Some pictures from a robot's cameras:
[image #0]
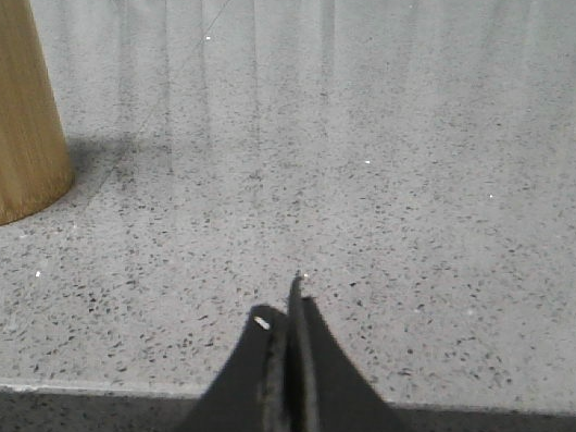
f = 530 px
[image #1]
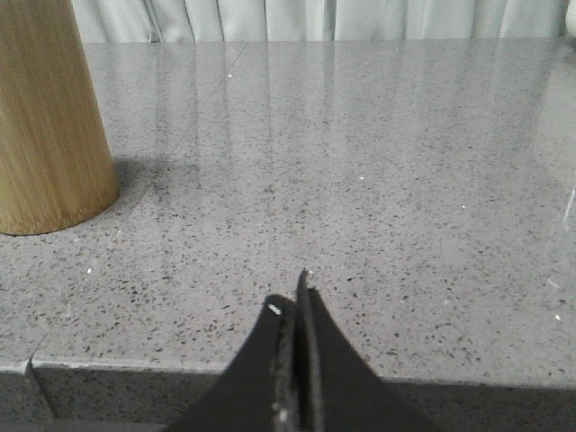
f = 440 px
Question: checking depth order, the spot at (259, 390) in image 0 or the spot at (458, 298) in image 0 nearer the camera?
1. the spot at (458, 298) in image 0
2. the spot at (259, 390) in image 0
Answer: 2. the spot at (259, 390) in image 0

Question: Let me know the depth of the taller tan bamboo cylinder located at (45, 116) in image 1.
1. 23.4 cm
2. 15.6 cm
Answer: 1. 23.4 cm

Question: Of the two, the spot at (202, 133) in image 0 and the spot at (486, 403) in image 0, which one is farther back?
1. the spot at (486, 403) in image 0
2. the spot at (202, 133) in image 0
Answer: 2. the spot at (202, 133) in image 0

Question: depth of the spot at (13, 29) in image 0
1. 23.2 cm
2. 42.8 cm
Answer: 1. 23.2 cm

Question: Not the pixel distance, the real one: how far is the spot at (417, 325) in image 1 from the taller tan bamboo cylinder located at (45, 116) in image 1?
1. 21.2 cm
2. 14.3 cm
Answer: 1. 21.2 cm

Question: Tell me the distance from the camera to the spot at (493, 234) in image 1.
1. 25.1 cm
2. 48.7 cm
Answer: 1. 25.1 cm

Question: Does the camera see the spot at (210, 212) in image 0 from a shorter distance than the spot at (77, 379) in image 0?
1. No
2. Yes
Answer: 1. No

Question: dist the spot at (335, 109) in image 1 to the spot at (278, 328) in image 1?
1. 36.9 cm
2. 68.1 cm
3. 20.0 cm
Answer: 1. 36.9 cm

